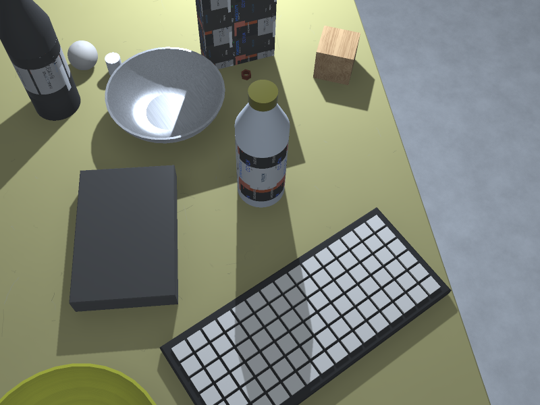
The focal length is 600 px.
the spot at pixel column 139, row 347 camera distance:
64.2 cm.
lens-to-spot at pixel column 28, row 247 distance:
69.7 cm.
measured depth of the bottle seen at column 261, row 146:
62.0 cm.
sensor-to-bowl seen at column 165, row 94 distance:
80.9 cm.
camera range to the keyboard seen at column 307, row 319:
64.8 cm.
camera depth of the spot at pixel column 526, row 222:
145.5 cm.
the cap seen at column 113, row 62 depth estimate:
80.4 cm.
